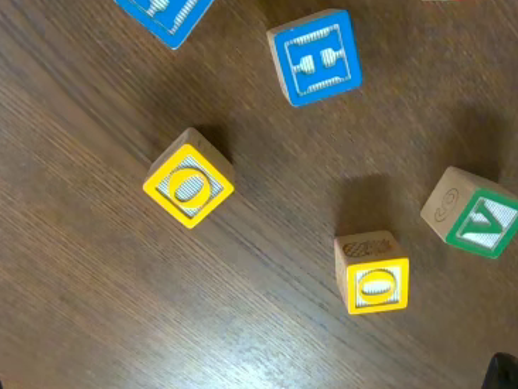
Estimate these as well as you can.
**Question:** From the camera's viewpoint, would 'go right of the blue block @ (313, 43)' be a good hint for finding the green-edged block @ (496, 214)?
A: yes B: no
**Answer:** A

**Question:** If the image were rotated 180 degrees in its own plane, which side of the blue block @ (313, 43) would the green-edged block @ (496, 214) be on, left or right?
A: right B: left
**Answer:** B

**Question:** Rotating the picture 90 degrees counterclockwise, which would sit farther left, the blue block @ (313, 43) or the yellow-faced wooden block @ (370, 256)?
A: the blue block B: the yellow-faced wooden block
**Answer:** A

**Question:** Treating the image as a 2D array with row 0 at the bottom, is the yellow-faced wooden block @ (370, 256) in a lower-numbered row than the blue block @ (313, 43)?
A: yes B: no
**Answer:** A

